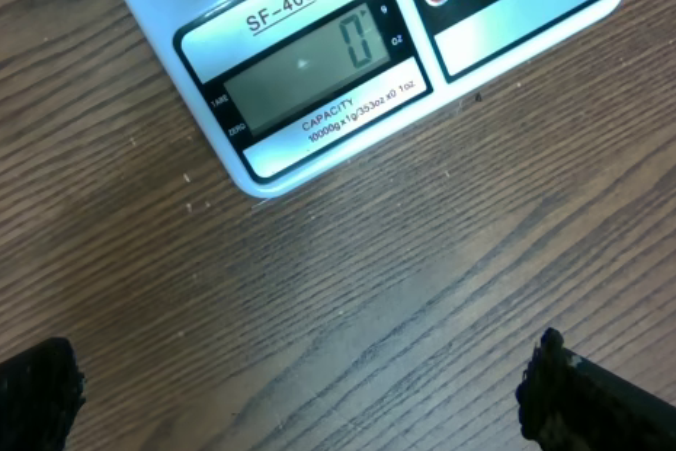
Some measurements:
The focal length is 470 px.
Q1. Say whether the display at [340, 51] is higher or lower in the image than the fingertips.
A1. The display at [340, 51] is higher in the image.

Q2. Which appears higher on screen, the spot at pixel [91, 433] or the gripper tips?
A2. In the shot, the gripper tips appear higher than the spot at pixel [91, 433].

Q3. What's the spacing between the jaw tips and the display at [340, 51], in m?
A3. From the end effector fingertips to the display at [340, 51] it is 0.098 meters.

